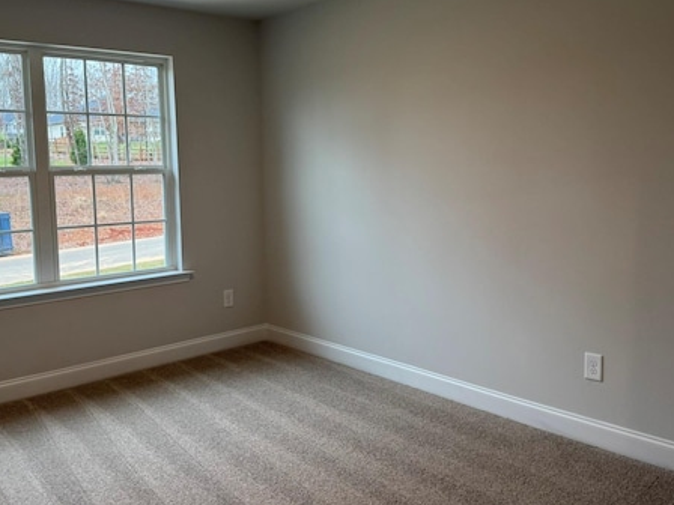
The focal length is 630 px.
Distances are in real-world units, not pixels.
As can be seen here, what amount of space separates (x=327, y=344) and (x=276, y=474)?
5.41ft

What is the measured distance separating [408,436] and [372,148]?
1738 millimetres

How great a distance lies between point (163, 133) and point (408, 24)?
1806mm

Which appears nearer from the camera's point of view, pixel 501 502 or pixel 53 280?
pixel 501 502

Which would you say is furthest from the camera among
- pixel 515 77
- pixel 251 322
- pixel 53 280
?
pixel 251 322

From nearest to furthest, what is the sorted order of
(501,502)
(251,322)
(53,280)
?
1. (501,502)
2. (53,280)
3. (251,322)

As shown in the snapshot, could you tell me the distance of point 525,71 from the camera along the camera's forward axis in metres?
3.15

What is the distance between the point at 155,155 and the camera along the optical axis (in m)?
4.25

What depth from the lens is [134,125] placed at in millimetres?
4127

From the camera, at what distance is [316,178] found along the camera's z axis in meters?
4.31

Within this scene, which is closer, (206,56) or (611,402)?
(611,402)

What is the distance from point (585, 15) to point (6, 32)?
3060 millimetres

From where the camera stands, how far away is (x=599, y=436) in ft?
10.1

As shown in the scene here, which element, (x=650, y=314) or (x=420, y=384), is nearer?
(x=650, y=314)

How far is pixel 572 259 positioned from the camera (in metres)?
3.08

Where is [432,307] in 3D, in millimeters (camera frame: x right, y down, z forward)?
(552, 318, 3718)

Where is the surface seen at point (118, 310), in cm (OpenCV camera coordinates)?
(-143, 38, 404)

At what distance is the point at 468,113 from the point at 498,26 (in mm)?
457

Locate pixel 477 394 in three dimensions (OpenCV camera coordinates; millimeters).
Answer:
(770, 782, 3543)

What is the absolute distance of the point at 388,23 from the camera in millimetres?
3707

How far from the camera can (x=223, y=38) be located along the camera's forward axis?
4391 mm

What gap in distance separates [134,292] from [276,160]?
1390mm

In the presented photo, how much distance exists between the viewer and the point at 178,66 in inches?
164
